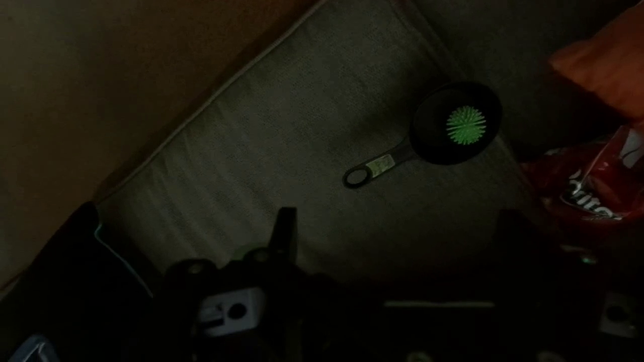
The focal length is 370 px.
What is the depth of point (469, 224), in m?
0.428
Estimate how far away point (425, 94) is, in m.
0.384
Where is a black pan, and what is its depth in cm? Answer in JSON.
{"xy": [427, 128], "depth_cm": 39.3}
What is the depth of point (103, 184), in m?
0.567
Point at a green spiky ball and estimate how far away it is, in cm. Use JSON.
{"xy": [466, 125], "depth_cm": 37.2}
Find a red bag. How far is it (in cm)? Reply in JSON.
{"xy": [585, 179], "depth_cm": 35.4}
